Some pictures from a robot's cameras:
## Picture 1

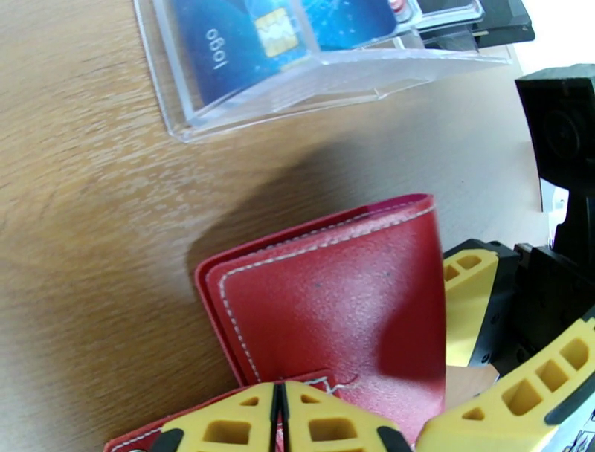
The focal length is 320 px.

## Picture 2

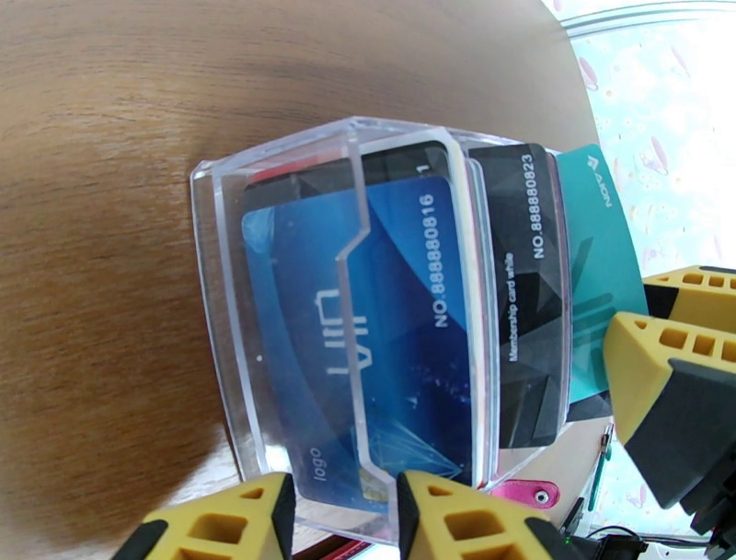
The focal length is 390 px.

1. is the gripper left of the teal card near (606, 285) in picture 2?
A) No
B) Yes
B
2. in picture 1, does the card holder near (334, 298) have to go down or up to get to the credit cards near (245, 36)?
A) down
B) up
B
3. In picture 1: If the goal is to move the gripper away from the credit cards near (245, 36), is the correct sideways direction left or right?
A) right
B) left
A
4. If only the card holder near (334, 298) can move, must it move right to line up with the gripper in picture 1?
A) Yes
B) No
B
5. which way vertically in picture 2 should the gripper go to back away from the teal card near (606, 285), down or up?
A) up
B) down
B
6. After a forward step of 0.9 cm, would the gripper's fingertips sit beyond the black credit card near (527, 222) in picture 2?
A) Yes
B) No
B
